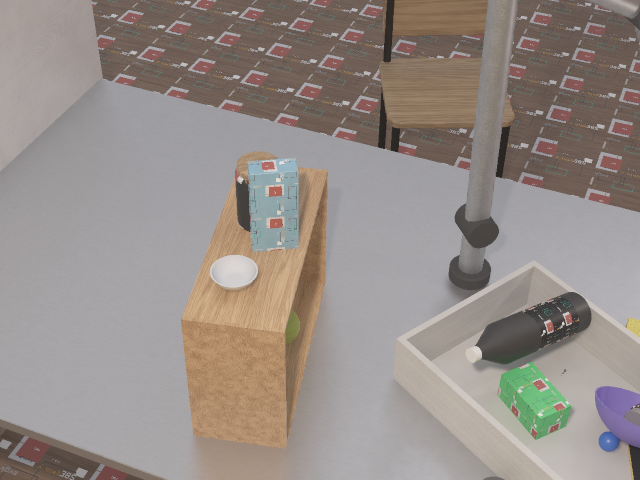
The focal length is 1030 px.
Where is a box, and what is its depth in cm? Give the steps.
Position in the image: (274, 204)
Edge pixels: (249, 205), (298, 203)
Size in the image = √((298 - 249)² + (205 - 203)²) = 49 px
Real size ≈ 9.1 cm
Depth = focal length · real size / size in the image = 1030 · 9.1 / 49 = 191.3 cm
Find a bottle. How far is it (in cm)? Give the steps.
Position in the image: (532, 329)
Edge pixels: (520, 312), (535, 351)
Size in the image = √((535 - 520)² + (351 - 312)²) = 42 px
Real size ≈ 8.4 cm
Depth = focal length · real size / size in the image = 1030 · 8.4 / 42 = 206.0 cm
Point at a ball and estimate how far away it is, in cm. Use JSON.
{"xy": [608, 441], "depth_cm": 200.2}
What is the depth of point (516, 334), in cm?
204.4
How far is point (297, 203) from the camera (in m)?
1.909
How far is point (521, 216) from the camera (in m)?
2.579
